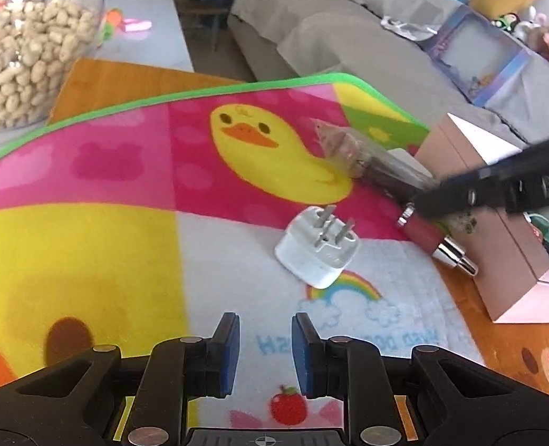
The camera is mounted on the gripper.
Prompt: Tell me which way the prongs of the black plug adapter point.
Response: The adapter is white; its prongs point upward.

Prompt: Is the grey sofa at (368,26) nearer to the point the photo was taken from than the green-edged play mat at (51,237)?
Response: no

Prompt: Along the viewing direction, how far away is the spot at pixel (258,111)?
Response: 34.1 cm.

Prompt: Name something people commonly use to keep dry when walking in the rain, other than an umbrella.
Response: A raincoat

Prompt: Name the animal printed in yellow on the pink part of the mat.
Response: A duck

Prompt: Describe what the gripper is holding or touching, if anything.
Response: The gripper's black fingers are open and don't appear to be holding anything.

